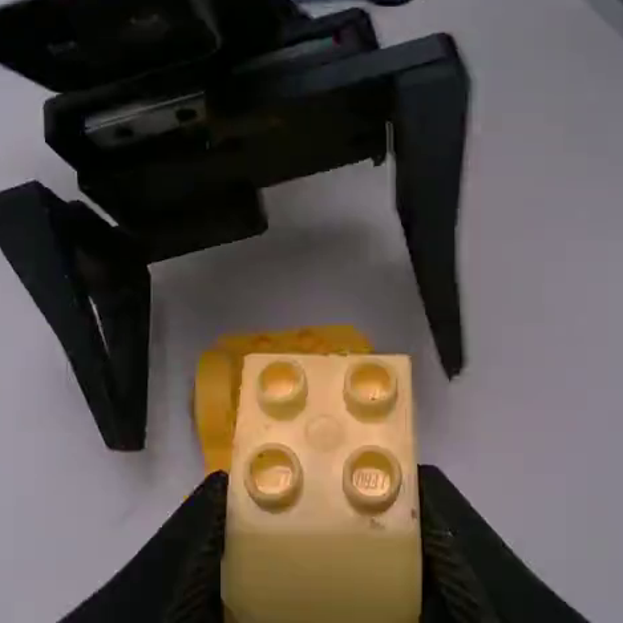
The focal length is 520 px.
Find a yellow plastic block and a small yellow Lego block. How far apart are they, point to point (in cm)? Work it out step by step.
Yellow plastic block: at (324, 506), depth ≈ 8.3 cm
Small yellow Lego block: at (218, 373), depth ≈ 16.3 cm
Difference in the image plane ≈ 3.5 cm
Depth difference = 16.3 − 8.3 = 8.0 cm
Distance = √(difference in the image plane² + depth difference²) = √(3.5² + 8.0²) = 8.7 cm
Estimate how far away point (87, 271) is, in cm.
14.9
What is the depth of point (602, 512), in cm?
15.7
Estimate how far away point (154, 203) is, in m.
0.176
